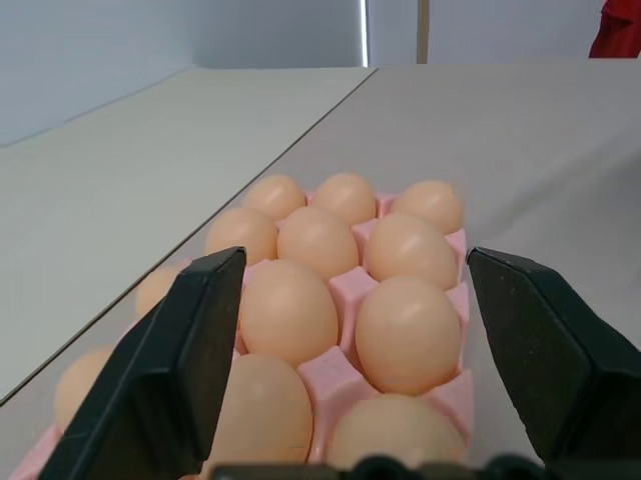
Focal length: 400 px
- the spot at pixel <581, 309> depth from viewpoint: 7 centimetres
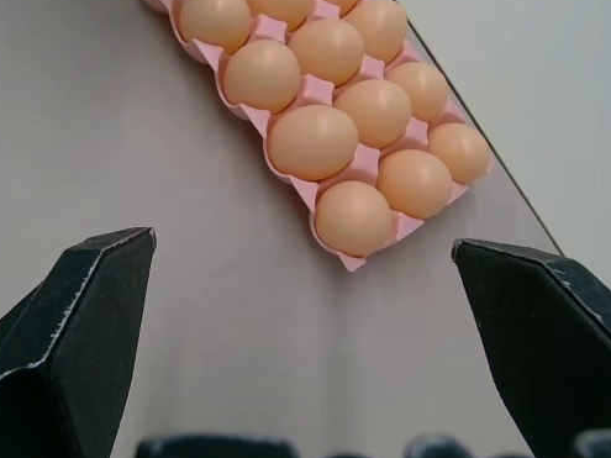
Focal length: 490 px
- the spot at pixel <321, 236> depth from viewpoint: 25 centimetres
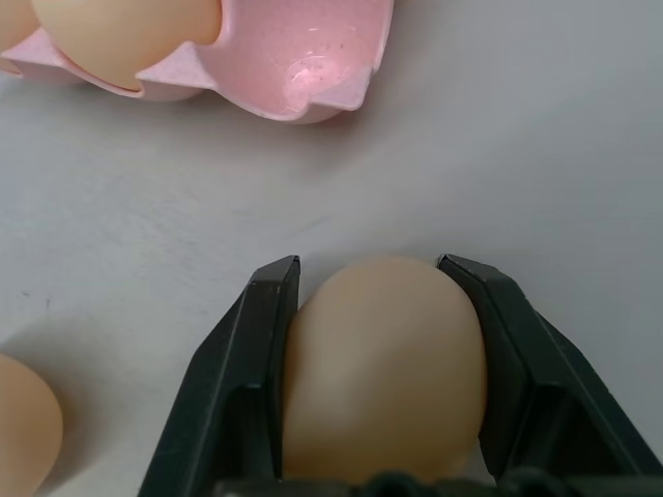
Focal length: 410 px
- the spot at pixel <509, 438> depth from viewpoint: 7 centimetres
